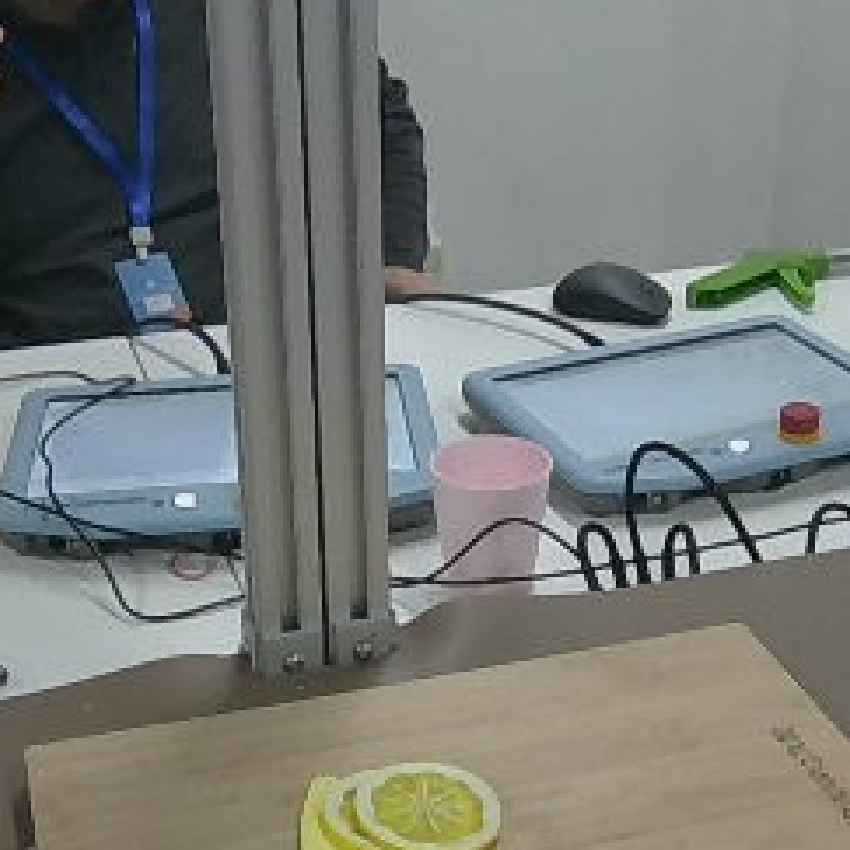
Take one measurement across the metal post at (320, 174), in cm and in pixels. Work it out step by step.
True size ≈ 6.2 cm
Edge pixels: (220, 177), (378, 173)
Size in the image = sqrt((378 - 220)^2 + (177 - 173)^2) = 158 px
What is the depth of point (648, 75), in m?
2.76
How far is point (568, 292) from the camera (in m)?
1.43
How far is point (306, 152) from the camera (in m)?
0.63
